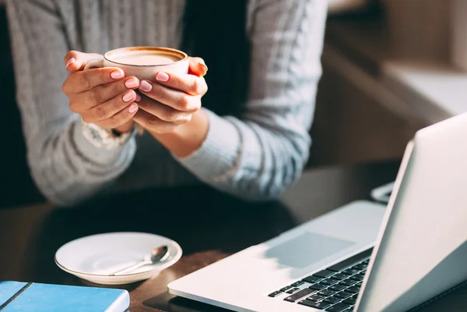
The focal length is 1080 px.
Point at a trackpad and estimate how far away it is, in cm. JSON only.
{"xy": [307, 249], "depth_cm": 126.9}
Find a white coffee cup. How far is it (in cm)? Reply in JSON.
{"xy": [143, 61], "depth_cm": 119.4}
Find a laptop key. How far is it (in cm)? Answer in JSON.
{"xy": [299, 295], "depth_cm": 113.8}
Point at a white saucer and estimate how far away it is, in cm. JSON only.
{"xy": [114, 256], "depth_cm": 125.5}
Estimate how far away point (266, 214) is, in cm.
142.3
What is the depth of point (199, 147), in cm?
141.8
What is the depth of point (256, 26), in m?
1.537
